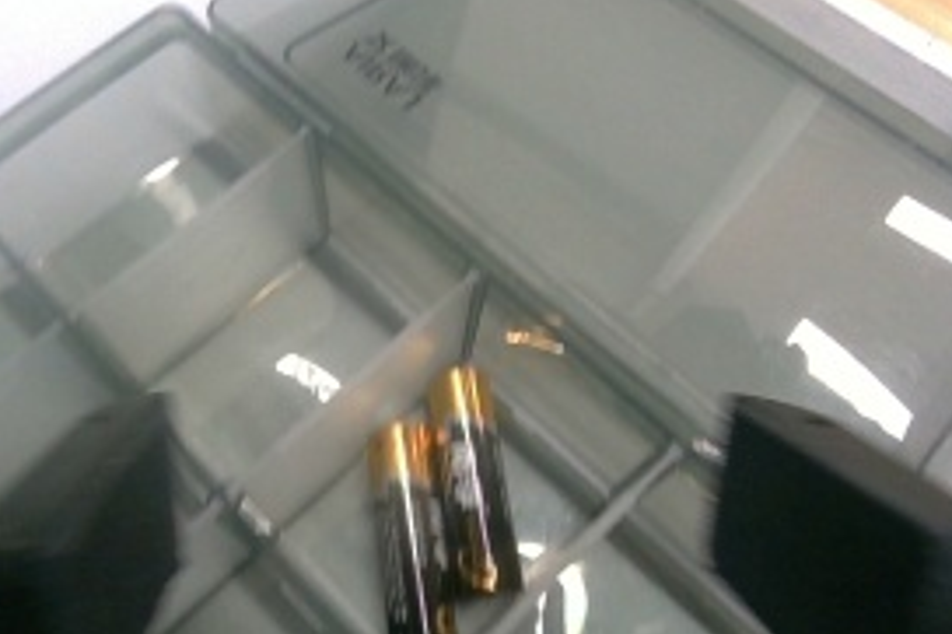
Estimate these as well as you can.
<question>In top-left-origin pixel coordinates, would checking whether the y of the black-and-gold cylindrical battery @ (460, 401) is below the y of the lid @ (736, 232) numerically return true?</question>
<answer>no</answer>
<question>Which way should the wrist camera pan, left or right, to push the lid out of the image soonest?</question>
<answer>left</answer>
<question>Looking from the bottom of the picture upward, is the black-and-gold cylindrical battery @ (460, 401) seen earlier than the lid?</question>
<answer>yes</answer>
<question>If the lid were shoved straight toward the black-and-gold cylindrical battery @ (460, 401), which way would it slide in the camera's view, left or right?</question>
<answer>left</answer>
